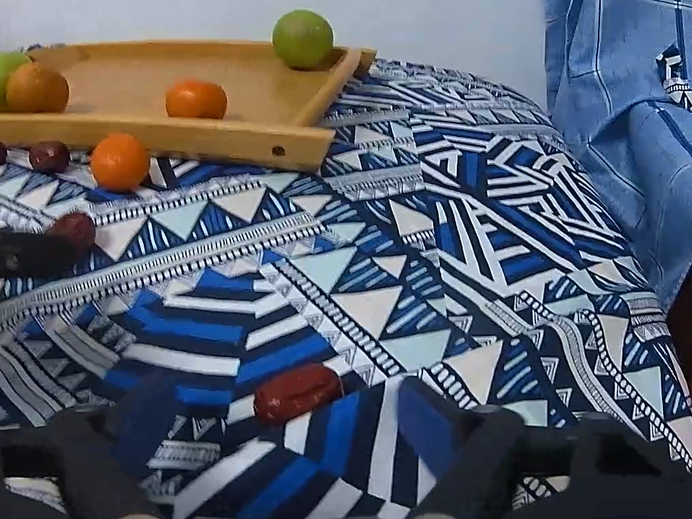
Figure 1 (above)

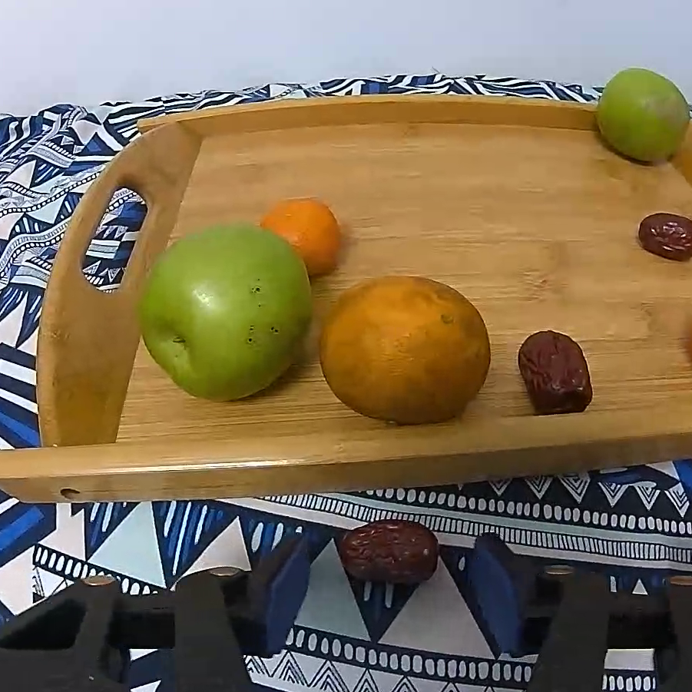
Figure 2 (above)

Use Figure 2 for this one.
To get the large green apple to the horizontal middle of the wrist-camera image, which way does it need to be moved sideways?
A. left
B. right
B
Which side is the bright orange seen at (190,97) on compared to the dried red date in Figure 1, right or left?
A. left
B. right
A
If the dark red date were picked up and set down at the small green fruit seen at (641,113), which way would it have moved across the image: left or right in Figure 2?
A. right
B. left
A
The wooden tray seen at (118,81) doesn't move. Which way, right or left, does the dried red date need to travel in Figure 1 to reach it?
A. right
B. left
B
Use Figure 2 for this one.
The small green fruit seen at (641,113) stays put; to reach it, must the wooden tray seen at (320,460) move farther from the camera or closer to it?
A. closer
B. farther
B
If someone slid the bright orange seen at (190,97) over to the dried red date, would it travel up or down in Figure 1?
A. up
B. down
B
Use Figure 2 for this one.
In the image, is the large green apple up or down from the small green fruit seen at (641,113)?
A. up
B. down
B
